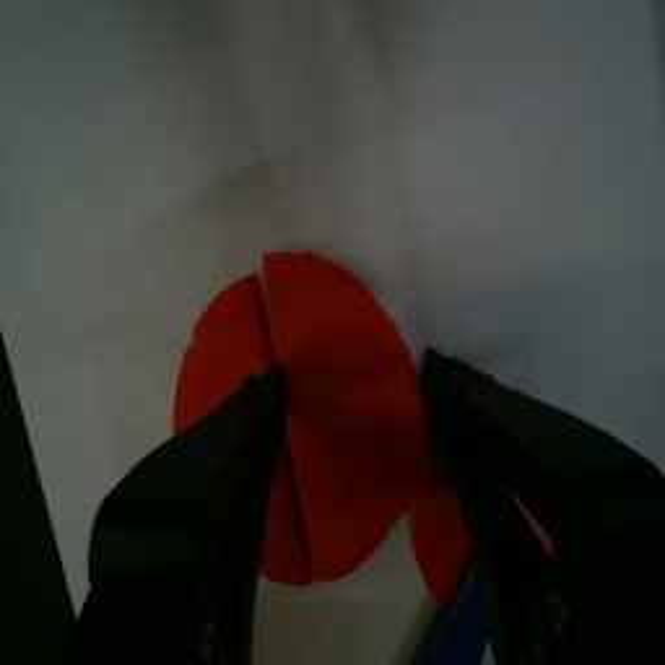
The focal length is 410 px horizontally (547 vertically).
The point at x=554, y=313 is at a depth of 13.6 centimeters.
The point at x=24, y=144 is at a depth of 16.9 centimeters.
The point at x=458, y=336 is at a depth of 14.2 centimeters.
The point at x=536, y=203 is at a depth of 13.3 centimeters.
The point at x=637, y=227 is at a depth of 12.8 centimeters.
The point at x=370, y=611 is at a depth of 16.0 centimeters.
